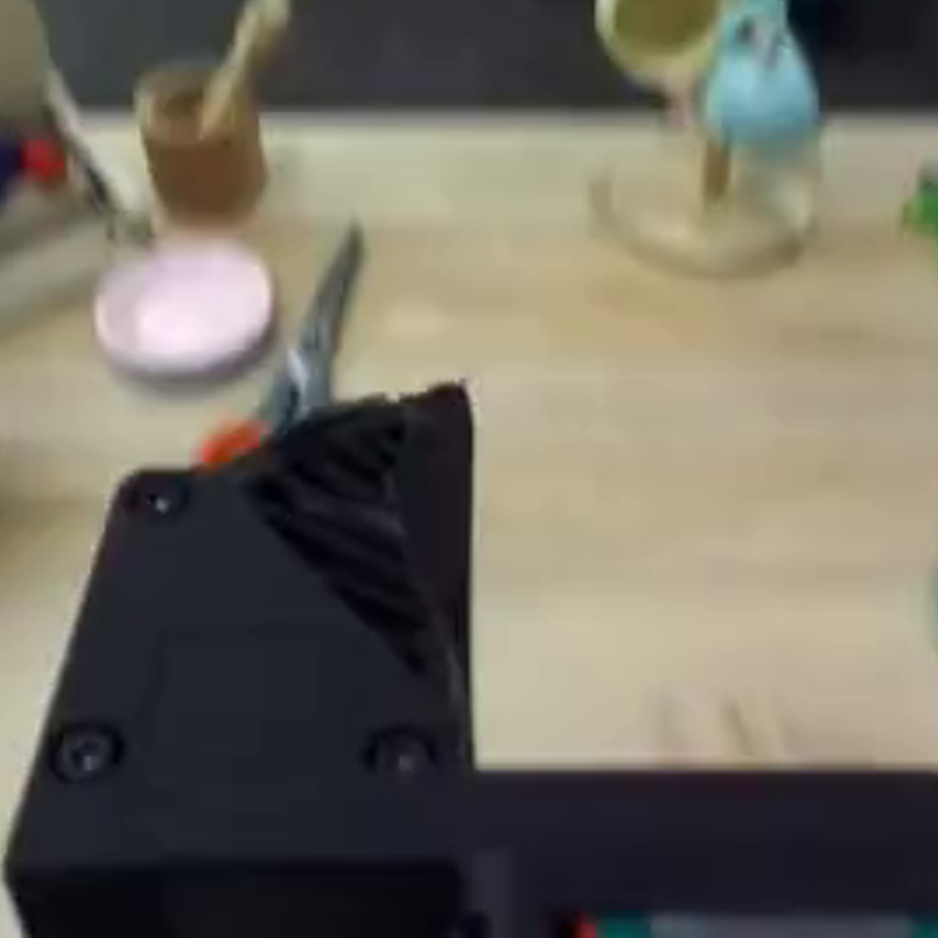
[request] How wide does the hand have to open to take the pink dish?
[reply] 7.9 centimeters.
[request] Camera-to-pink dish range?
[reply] 59.1 centimeters.
